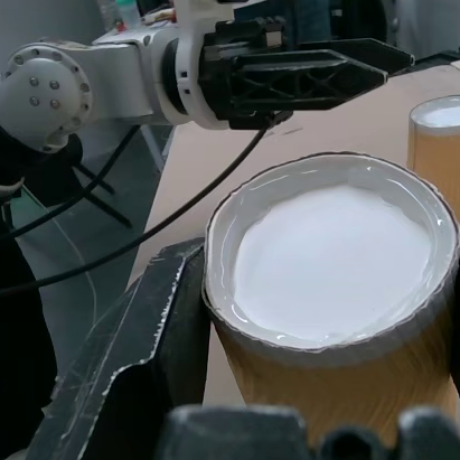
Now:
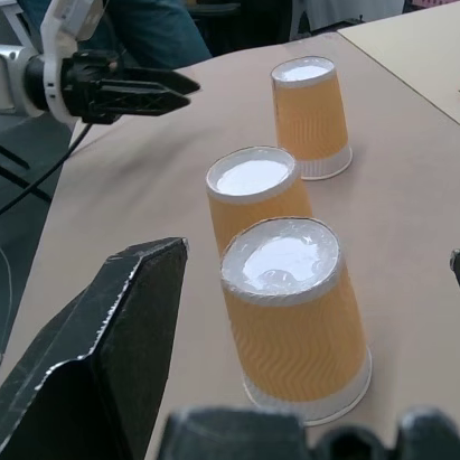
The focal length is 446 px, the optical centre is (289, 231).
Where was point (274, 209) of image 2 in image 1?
out of view
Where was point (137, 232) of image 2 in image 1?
hidden
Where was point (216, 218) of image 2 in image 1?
hidden
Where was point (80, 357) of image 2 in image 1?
on the gripper
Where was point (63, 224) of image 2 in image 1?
hidden
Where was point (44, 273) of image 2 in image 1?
hidden
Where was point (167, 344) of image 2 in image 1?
on the gripper
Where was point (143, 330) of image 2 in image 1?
on the gripper
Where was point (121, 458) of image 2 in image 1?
on the gripper
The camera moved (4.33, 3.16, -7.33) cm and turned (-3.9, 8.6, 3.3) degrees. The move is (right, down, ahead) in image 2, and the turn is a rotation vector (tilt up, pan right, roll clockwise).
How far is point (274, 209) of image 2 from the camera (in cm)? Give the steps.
Match in image 1: out of view, so can't triangulate
Depth by eye ≈ 23.6 cm
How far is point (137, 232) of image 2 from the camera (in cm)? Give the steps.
Match in image 1: hidden, so can't triangulate
Depth by eye ≈ 35.9 cm
